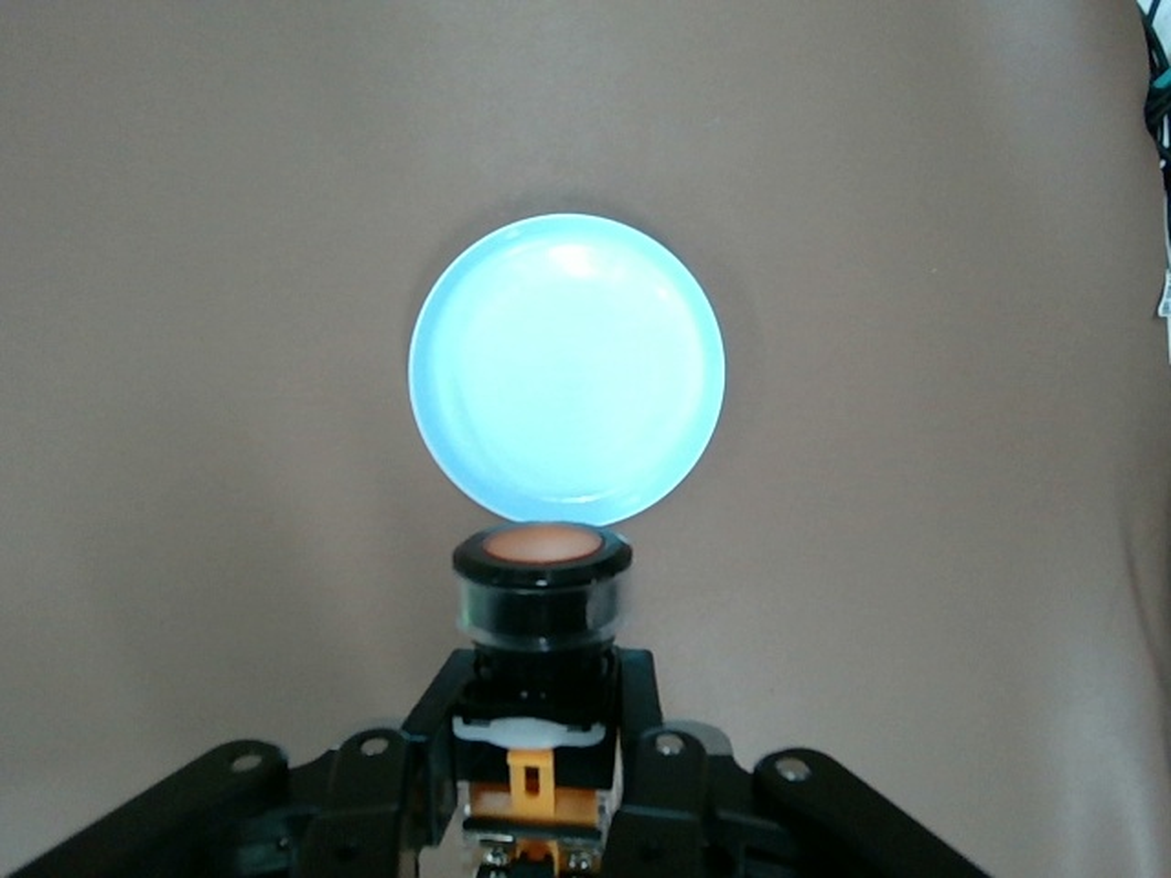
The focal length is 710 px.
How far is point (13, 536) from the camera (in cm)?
43.1
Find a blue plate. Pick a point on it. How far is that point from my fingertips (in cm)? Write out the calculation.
Where the fingertips would meet: pixel (546, 714), depth ~ 16.4 cm
Blue plate: pixel (568, 348), depth ~ 43.0 cm
Ahead = object depth - fingertip depth = 43.0 - 16.4 = 26.6 cm
Right of the fingertips ~ -0.4 cm
Down from the fingertips ~ -12.2 cm
Straight-line distance = sqrt(ahead**2 + right**2 + down**2) = sqrt(26.6**2 + (-0.4)**2 + (-12.2)**2) = 29.3 cm
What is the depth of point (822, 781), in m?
0.106
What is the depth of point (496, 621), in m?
0.131
